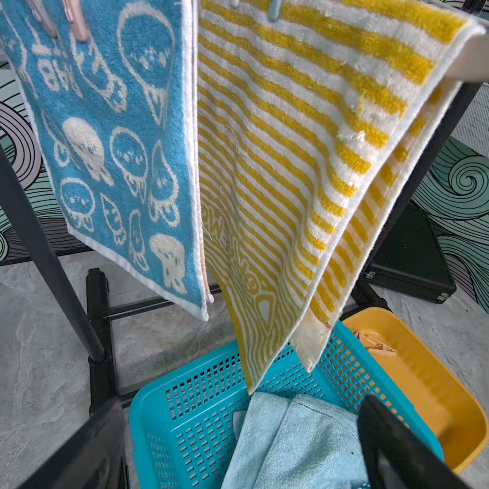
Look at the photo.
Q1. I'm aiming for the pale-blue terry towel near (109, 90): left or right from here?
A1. left

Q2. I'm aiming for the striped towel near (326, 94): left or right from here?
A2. right

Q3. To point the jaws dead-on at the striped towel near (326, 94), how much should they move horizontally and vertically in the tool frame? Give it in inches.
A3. right 2.1 in, then up 3.6 in

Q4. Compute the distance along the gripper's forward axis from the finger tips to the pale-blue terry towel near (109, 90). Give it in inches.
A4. ~6.8 in

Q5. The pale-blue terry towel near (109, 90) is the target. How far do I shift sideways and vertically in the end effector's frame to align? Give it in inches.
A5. left 3.9 in, then up 3.7 in

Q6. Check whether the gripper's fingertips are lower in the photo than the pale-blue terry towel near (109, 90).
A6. yes

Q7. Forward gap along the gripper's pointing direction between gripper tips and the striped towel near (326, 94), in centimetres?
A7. ~13.1 cm

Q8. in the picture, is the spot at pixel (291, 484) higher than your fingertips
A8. no

